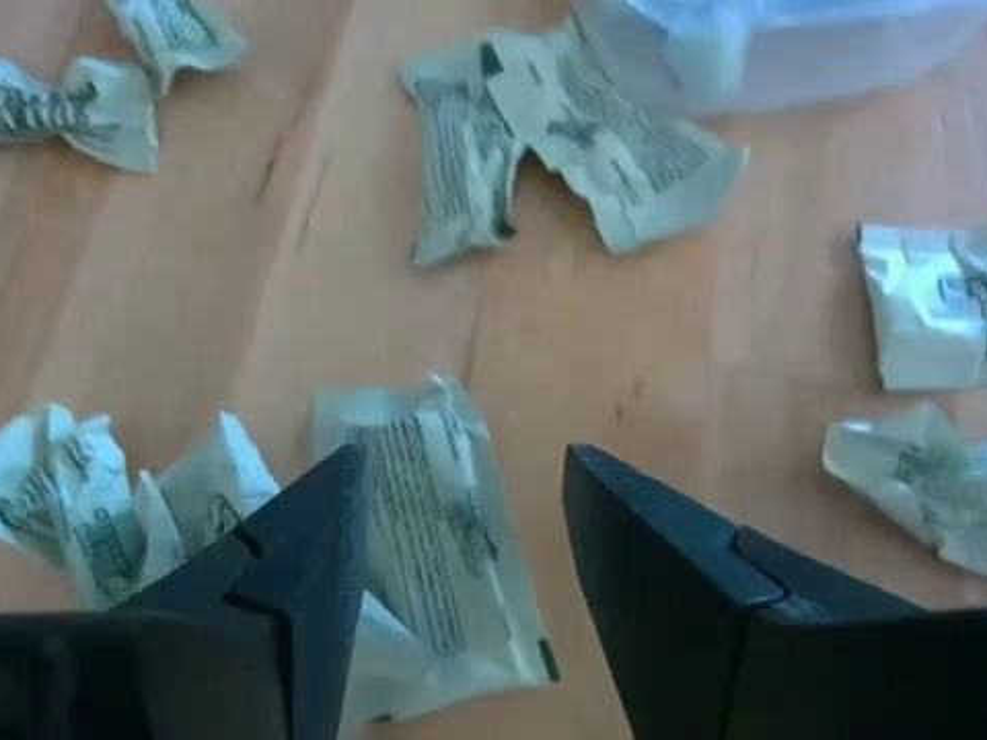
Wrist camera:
Input: If a waterline drawn on the image rose steadily from its bottom edge, which of the pale wrapper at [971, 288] or the packet at [7, 109] would it reach first?
Output: the pale wrapper
Input: The arm nudges the pale wrapper directly toward the packet at [7, 109]. In which image direction does the pale wrapper move, right or left?
Output: left
Input: If objects are stored in an array ordered by image column, with index 0 at the left, which gets the last index: the pale wrapper or the packet at [7, 109]?
Output: the pale wrapper
